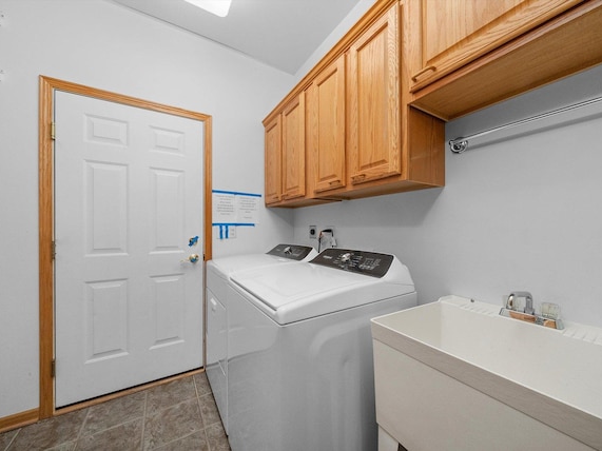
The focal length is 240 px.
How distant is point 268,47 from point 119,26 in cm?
114

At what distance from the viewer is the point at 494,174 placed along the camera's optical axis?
99 centimetres

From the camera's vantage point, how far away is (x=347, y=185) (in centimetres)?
138

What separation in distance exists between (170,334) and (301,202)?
1520 mm

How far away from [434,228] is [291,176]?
1113 millimetres

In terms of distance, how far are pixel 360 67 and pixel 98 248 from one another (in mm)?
2112

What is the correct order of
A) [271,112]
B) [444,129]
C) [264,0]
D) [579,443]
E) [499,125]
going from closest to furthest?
[579,443] < [499,125] < [444,129] < [264,0] < [271,112]

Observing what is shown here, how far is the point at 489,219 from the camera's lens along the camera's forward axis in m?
1.01

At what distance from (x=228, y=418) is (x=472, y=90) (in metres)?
1.98

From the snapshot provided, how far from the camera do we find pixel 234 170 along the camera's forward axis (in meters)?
2.29

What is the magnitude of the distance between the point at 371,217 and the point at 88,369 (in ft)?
7.32

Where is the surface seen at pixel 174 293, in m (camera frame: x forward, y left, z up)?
(2.01, 1.03, -0.56)

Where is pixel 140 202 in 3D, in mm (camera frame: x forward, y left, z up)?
(1919, 1234, 176)

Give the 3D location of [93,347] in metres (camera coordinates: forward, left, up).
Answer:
(1.76, 1.46, -0.86)

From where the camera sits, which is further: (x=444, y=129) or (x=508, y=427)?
(x=444, y=129)

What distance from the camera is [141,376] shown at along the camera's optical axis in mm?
1877

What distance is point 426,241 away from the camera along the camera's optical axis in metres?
1.26

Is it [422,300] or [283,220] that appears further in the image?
[283,220]

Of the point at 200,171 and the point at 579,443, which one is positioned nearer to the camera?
the point at 579,443

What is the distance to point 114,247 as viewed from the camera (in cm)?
184

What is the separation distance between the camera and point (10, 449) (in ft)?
4.59

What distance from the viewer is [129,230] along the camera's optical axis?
6.19 feet

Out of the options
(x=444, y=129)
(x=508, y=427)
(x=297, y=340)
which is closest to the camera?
(x=508, y=427)
